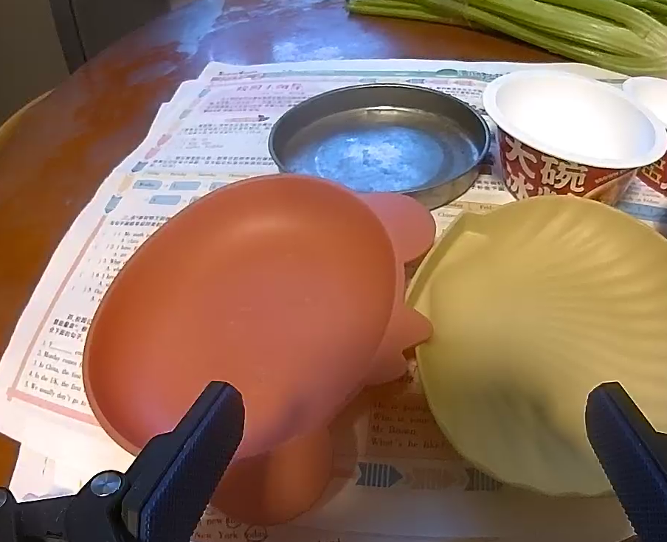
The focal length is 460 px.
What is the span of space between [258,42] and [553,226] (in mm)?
405

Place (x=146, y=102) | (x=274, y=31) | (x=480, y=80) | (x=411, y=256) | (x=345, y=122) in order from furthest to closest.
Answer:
1. (x=274, y=31)
2. (x=146, y=102)
3. (x=480, y=80)
4. (x=345, y=122)
5. (x=411, y=256)

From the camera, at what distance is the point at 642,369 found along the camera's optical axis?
0.535 ft

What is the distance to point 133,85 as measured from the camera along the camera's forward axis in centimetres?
43.2

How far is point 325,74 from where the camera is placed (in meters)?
0.386

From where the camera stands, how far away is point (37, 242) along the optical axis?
0.896 feet

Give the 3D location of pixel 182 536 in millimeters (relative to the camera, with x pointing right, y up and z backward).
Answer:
(-33, -53, -78)

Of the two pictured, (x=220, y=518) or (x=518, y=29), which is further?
(x=518, y=29)

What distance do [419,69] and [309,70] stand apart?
10.1cm

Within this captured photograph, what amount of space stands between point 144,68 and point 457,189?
41.1cm

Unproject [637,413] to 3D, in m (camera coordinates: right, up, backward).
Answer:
(0.065, -0.033, -0.081)

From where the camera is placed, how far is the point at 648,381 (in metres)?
0.158

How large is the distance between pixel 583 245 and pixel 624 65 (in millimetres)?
298

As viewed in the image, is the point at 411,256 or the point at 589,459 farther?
the point at 411,256

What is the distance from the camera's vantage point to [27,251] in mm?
268

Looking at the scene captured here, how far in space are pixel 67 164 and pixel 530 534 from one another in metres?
0.406

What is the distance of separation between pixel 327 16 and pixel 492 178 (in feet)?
1.264

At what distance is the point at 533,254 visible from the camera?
0.694 feet

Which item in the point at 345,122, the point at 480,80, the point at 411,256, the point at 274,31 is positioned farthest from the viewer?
the point at 274,31

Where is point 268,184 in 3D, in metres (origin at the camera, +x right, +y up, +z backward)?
(-0.035, 0.045, -0.236)

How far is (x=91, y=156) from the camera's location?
0.339 m

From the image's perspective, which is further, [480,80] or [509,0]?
[509,0]

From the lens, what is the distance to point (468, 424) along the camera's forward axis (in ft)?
0.496
